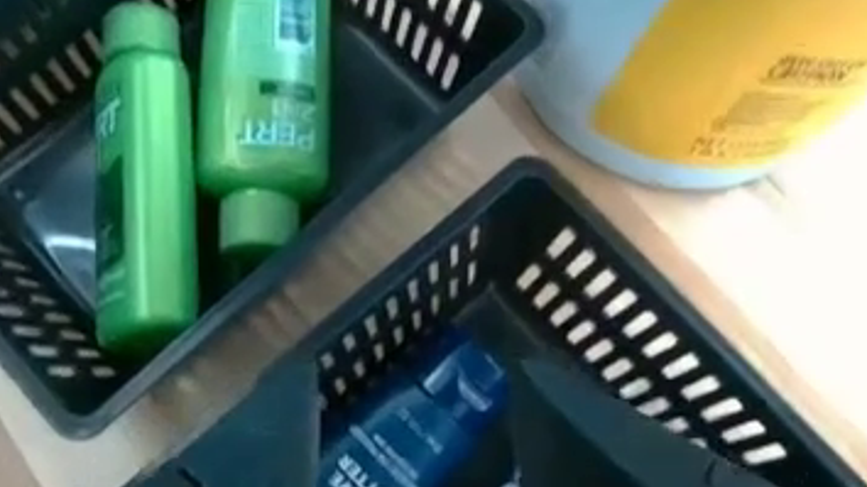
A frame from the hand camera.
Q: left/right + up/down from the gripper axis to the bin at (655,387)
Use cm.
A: 6.7 centimeters right, then 4.8 centimeters down
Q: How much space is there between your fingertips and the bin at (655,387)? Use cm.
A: 11.6 centimeters
